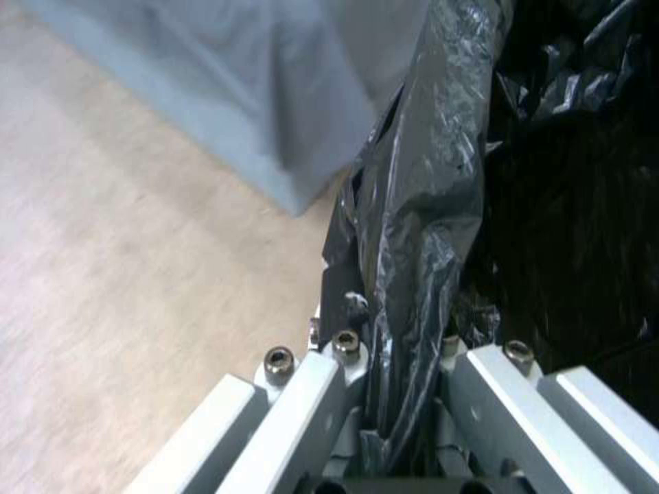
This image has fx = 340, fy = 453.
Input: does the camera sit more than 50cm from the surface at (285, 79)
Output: No.
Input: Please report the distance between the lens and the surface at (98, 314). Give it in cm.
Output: 51.3cm.
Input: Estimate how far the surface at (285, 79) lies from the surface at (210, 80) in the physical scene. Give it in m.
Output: 0.112m.
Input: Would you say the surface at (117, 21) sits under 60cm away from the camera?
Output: Yes.
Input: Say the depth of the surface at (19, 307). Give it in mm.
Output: 532mm.
